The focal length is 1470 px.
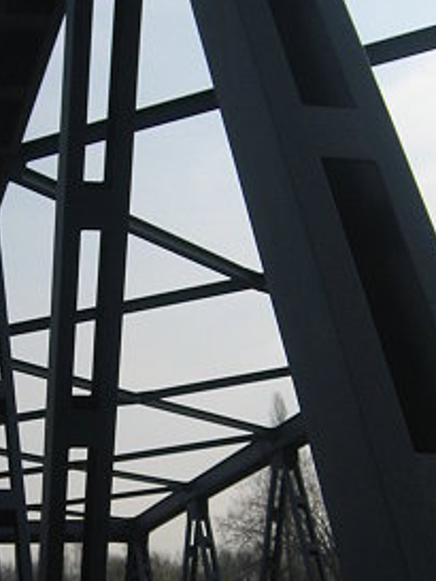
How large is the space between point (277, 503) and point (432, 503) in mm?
21686

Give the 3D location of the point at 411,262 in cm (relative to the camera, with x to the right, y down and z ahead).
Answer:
(43, -6, 332)

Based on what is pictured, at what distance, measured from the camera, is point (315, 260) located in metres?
3.29

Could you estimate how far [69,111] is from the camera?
7.34m

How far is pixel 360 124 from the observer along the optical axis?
3538 millimetres

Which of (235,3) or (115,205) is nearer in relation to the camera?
(235,3)

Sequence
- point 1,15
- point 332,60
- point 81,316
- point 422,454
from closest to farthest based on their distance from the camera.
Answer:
point 422,454
point 332,60
point 1,15
point 81,316

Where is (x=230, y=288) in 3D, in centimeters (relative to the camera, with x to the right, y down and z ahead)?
(12, -2, 1388)

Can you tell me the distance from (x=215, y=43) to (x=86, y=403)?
13.0 ft

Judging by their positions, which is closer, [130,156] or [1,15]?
[130,156]

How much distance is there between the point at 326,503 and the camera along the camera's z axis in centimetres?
311

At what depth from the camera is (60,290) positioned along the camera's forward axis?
749cm

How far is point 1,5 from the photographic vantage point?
30.1 ft

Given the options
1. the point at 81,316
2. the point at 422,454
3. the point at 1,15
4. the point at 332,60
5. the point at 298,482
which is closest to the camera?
the point at 422,454

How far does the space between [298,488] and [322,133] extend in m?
20.9

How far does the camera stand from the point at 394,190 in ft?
11.2

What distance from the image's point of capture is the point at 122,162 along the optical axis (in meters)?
7.22

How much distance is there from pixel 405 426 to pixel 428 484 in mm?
133

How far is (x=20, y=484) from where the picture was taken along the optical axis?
31.4 feet

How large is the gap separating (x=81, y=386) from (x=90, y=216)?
37.8 ft

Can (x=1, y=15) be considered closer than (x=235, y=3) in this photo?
No

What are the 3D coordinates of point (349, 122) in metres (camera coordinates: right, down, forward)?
(0.31, -0.40, 3.55)

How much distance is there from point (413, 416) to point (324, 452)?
0.21 metres
